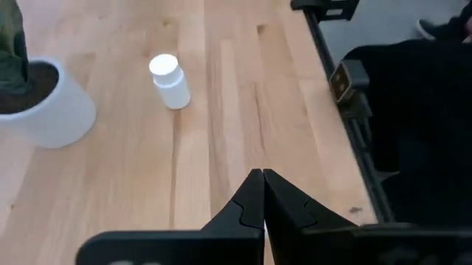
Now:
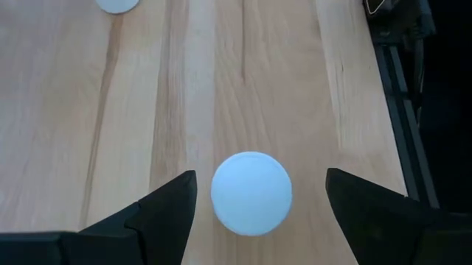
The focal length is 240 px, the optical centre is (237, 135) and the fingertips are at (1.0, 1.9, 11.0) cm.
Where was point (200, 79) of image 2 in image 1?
[236, 150]
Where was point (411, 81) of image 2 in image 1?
[366, 140]
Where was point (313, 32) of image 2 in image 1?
[304, 115]
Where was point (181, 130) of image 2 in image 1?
[228, 183]
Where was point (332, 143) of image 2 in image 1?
[324, 184]
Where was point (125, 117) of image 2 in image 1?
[190, 177]
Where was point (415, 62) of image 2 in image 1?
[366, 130]
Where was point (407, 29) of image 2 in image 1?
[358, 112]
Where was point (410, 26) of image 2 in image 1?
[360, 110]
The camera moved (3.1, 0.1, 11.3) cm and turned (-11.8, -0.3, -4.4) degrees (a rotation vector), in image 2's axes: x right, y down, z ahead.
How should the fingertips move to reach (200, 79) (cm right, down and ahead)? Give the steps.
In image 1: (236, 150)
Lens distortion: small
Corrected for the turn = (236, 150) rotated by (11.8, 0.3, 4.4) degrees = (238, 100)
Parallax in x = 238 - 200 = 38 px
Pixels from centre = 238 - 237 = 1 px
Depth = (focal length * move right - pixels from centre * move ahead) / parallax = (240 * 3.1 - 1 * 11.3) / 38 = (744 - 11.3) / 38 = 732.7 / 38 = 19.3 cm
Right of the camera = (x - centre x) * depth / focal length = (200 - 237) * 19.3 / 240 = -3.0 cm
Down from the camera = (y - centre y) * depth / focal length = (79 - 135) * 19.3 / 240 = -4.5 cm
From the fingertips = (right, down, depth) - fingertips = (-3.0, -4.5, 19.3) - (1.0, 1.9, 11.0) = (-4.0, -6.4, 8.3) cm
Would the fingertips close on that exact spot? no
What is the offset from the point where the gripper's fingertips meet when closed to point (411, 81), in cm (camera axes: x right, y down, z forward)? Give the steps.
In image 1: (366, 140)
Lens distortion: small
Corrected for the turn = (366, 140) rotated by (11.8, 0.3, 4.4) degrees = (370, 100)
Parallax in x = 370 - 411 = -41 px
Pixels from centre = 370 - 237 = 133 px
Depth = (focal length * move right - pixels from centre * move ahead) / parallax = (240 * 3.1 - 133 * 11.3) / (-41) = (744 - 1502.9) / (-41) = -758.9 / (-41) = 18.5 cm
Right of the camera: about 13.6 cm
Down from the camera: about -4.2 cm
From the fingertips = (right, down, depth) - fingertips = (13.6, -4.2, 18.5) - (1.0, 1.9, 11.0) = (12.6, -6.1, 7.5) cm
Would the fingertips close on that exact spot? no
